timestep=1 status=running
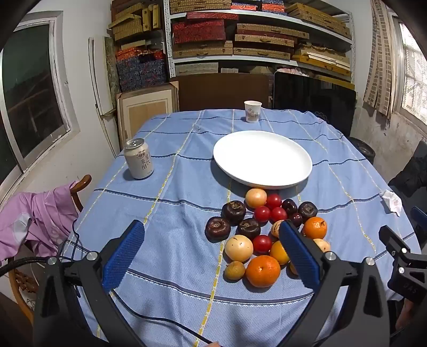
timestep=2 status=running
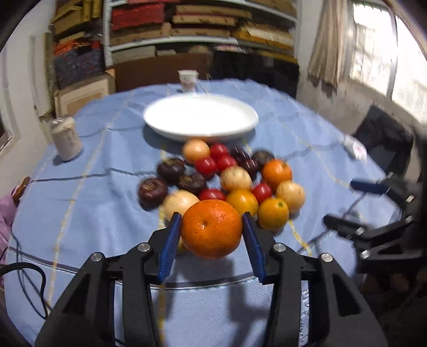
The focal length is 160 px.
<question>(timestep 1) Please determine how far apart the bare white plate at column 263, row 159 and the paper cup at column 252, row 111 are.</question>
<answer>approximately 28.4 cm</answer>
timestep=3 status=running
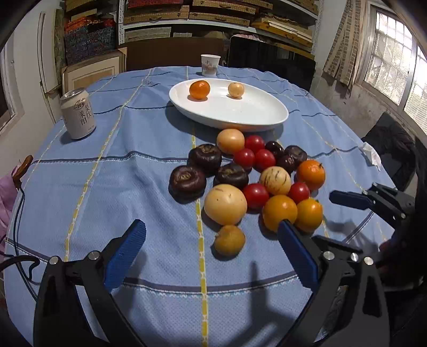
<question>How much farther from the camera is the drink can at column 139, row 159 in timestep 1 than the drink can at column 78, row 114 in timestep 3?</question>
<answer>15.5 cm</answer>
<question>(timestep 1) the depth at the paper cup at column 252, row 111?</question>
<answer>approximately 60.7 cm</answer>
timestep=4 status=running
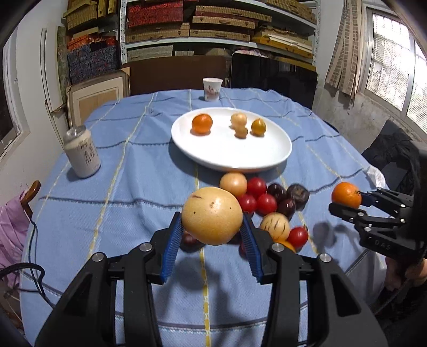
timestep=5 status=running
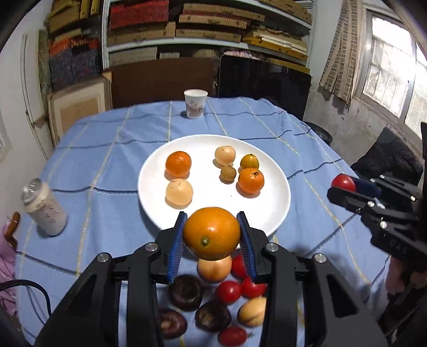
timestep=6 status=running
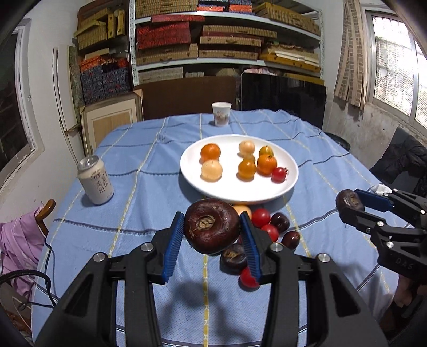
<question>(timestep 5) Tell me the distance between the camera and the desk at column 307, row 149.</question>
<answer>approximately 42.9 cm</answer>
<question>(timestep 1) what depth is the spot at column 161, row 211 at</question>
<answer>approximately 31.2 cm</answer>
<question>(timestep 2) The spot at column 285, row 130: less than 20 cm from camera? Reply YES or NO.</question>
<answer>NO</answer>
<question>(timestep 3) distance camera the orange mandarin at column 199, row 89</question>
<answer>approximately 32.1 cm</answer>
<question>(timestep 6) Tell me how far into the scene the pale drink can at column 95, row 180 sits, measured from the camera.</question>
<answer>approximately 25.9 cm</answer>
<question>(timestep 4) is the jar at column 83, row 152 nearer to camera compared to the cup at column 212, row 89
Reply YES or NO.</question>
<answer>YES</answer>
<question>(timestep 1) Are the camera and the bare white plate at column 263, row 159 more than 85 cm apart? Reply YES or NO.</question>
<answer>NO</answer>
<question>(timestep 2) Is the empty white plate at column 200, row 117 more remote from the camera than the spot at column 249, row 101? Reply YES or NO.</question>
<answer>NO</answer>
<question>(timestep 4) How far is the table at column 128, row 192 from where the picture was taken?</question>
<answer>approximately 23.9 cm</answer>
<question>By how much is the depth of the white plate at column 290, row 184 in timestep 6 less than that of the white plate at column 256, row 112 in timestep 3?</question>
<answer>5.1 cm</answer>
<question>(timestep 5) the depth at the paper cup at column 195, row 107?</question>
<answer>approximately 46.8 cm</answer>
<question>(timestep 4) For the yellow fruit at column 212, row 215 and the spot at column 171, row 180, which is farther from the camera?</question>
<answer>the spot at column 171, row 180</answer>
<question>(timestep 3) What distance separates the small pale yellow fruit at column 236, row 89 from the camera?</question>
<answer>approximately 35.5 cm</answer>
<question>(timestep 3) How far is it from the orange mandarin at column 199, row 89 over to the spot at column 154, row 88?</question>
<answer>approximately 17.6 cm</answer>
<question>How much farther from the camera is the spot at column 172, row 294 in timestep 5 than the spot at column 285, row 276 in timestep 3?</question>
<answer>2.0 cm</answer>
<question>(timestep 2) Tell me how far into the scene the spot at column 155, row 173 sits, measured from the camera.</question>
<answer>approximately 24.1 cm</answer>
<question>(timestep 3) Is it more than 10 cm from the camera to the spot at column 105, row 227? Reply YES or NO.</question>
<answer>YES</answer>
